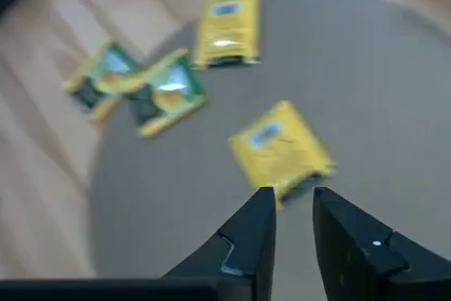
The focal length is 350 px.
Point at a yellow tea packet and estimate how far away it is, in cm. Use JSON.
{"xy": [93, 88], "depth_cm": 38.1}
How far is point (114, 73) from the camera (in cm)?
37.8
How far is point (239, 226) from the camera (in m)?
0.08
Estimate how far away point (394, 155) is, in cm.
28.1
